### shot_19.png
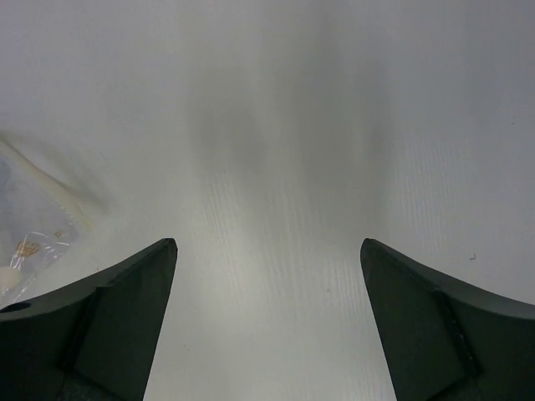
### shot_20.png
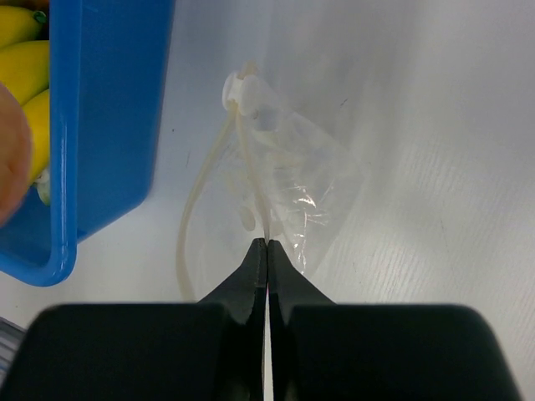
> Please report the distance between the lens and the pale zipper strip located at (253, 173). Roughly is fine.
0.30 m
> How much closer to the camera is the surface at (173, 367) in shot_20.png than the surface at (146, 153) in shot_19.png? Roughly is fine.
0.25 m
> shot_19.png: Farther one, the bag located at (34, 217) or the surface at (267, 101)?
the bag located at (34, 217)
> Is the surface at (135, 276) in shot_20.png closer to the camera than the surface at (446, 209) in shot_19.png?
no
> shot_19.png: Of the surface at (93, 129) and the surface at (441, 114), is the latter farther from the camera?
no
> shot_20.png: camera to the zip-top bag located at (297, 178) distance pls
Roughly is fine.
0.28 m
